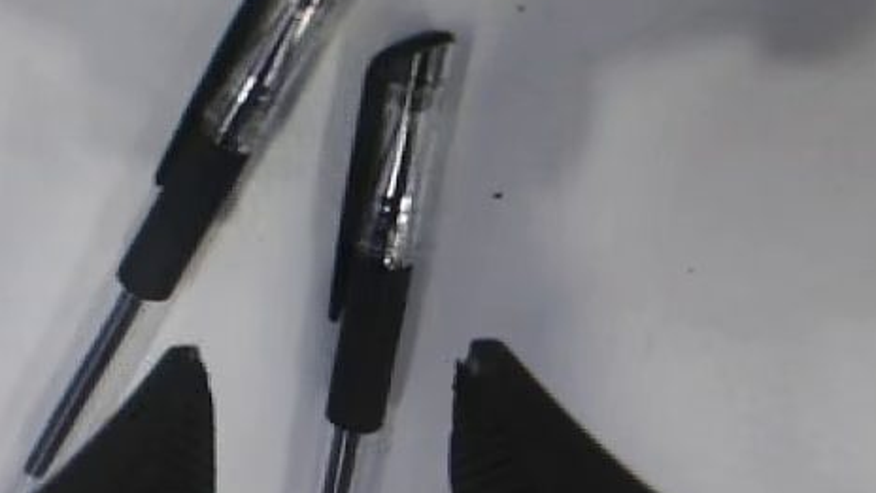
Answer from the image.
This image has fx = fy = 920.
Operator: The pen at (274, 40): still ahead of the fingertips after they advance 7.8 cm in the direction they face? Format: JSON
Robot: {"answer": false}
